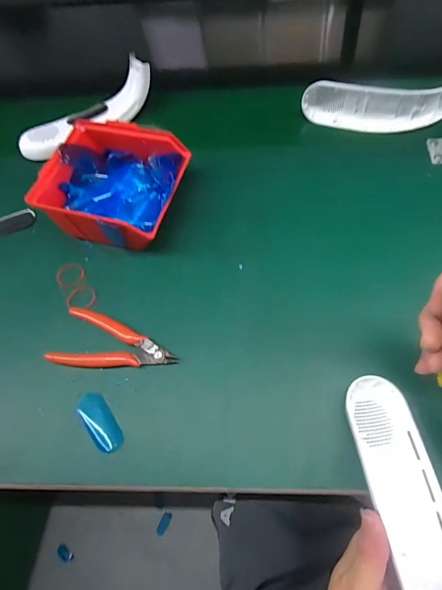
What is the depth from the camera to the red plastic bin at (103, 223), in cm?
38.1
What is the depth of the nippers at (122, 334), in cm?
32.9
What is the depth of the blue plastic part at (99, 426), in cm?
30.7
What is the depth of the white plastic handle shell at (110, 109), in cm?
44.8
